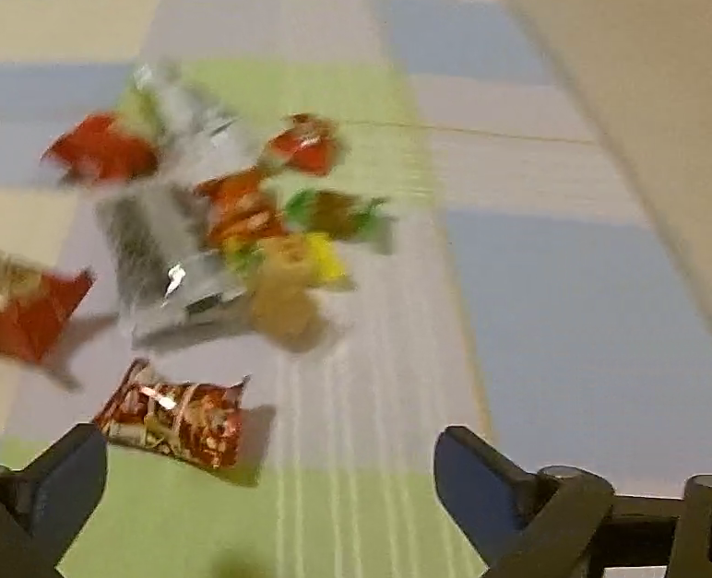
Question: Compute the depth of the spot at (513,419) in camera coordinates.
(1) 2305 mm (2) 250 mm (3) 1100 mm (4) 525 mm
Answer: (2) 250 mm

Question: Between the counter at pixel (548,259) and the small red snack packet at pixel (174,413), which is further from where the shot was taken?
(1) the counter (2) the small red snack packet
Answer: (1) the counter

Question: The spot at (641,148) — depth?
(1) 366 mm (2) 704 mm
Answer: (1) 366 mm

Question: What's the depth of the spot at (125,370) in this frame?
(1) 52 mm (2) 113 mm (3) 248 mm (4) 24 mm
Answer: (3) 248 mm

